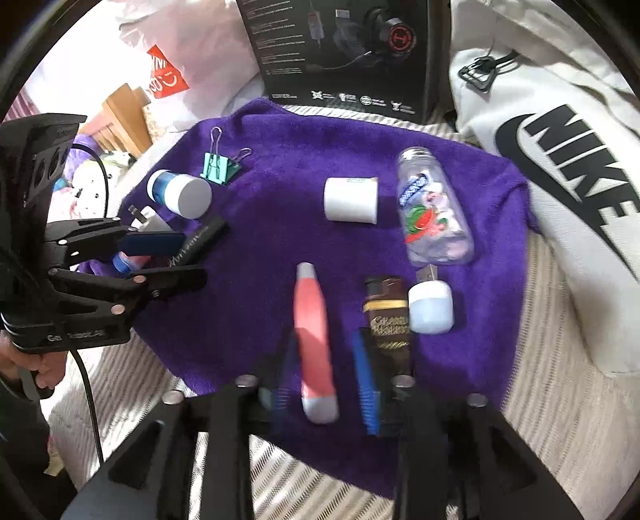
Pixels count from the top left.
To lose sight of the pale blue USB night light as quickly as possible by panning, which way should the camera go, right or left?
left
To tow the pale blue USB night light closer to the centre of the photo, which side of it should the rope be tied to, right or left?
left
